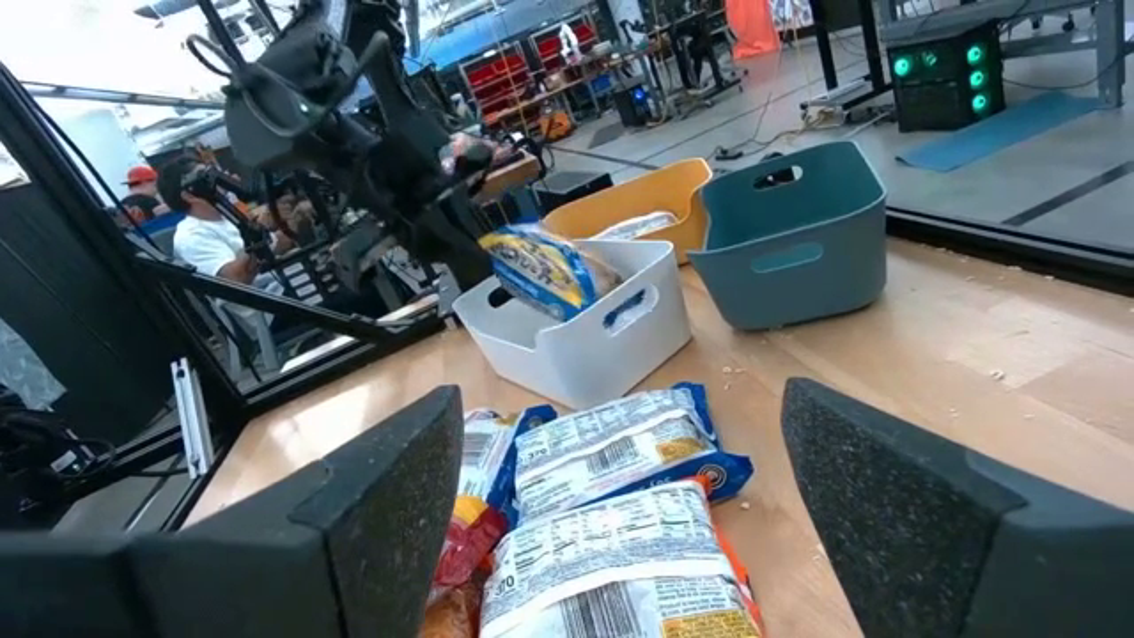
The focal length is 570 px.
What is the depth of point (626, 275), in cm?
51.7
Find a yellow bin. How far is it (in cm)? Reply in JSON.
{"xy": [663, 192], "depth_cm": 69.4}
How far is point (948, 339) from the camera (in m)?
0.359
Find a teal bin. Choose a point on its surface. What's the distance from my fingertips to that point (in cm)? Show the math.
Where the fingertips would meet: at (621, 421), depth ≈ 10.9 cm
Teal bin: at (789, 263), depth ≈ 40.3 cm
Ahead = object depth − fingertip depth = 40.3 − 10.9 = 29.4 cm
Right of the fingertips ≈ 14.8 cm
Down from the fingertips ≈ -6.2 cm
Total distance = √(ahead² + right² + down²) = √(29.4² + 14.8² + (-6.2)²) = 33.5 cm
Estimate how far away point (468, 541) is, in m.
0.299
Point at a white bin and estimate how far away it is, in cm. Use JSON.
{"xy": [576, 360], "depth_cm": 42.4}
